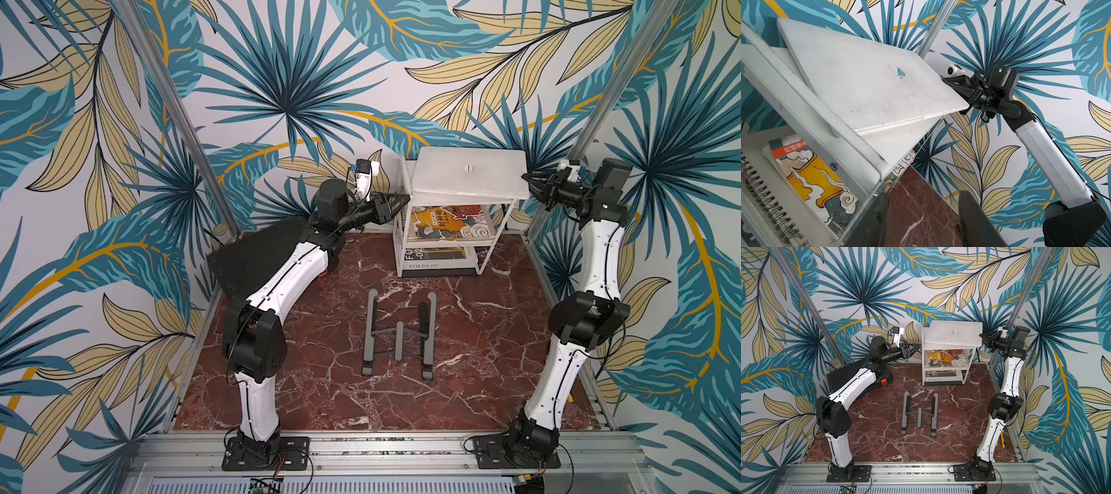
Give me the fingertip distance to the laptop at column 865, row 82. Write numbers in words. Sixteen centimetres
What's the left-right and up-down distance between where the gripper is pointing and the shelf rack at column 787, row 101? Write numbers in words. Left: twelve centimetres, then up: two centimetres
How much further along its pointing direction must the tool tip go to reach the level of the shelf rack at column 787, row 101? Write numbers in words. Eight centimetres
